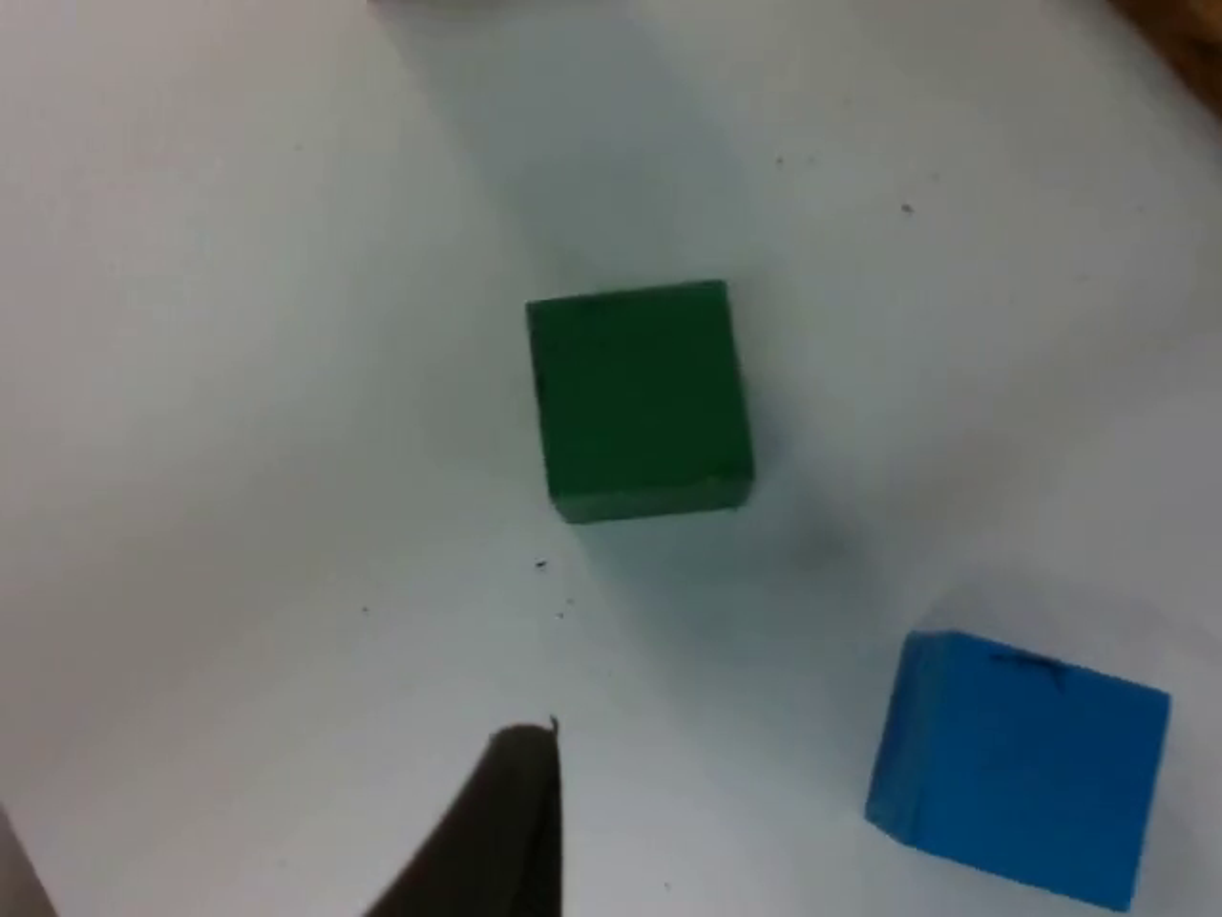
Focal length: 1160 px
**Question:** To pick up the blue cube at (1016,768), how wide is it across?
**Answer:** It measures about 2.5 inches.

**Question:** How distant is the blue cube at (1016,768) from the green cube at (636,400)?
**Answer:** Straight line: 4.7 inches.

